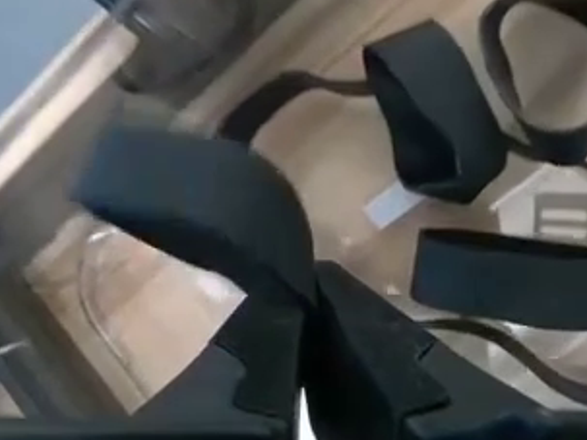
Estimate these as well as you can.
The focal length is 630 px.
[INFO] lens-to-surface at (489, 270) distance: 172 mm.
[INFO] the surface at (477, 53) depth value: 185 mm.
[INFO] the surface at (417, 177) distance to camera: 175 mm.
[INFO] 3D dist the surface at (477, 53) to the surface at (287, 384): 147 mm.
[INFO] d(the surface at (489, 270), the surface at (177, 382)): 124 mm.
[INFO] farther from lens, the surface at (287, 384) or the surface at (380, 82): The surface at (380, 82).
